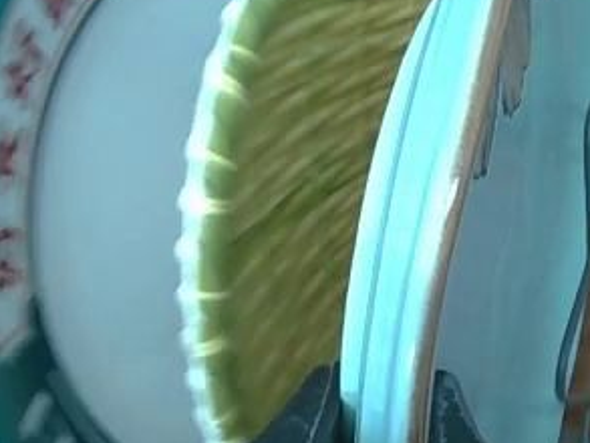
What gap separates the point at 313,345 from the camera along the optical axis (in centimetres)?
16.2

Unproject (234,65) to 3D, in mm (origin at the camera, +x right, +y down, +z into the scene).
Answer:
(-10, -27, 141)

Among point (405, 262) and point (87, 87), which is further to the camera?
point (87, 87)

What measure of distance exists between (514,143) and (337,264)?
52 mm

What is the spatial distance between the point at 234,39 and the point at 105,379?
0.266ft

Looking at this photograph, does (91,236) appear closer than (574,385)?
Yes

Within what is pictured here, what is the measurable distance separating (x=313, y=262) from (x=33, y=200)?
5.4 centimetres

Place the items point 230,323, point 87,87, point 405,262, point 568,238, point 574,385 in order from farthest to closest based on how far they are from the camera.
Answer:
point 574,385, point 568,238, point 87,87, point 230,323, point 405,262

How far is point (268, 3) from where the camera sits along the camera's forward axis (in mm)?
146

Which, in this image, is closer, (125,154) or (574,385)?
(125,154)

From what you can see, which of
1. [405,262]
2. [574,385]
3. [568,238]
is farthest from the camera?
[574,385]

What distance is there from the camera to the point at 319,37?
0.158 m

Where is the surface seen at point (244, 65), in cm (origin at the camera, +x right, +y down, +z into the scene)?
(-0.8, -2.7, 14.3)

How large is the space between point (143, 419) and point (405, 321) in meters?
0.099

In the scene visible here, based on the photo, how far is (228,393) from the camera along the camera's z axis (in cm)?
14.4

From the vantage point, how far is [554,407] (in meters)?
0.223

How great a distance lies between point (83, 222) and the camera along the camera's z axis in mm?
171

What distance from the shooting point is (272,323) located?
0.152 meters

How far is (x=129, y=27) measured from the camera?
17.6 cm

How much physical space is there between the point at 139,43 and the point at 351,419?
4.01 inches

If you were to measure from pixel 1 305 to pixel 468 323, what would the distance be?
9.1cm

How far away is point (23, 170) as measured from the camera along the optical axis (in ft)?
0.510

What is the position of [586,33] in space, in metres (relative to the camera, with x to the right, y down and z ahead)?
(0.078, -0.051, 0.204)
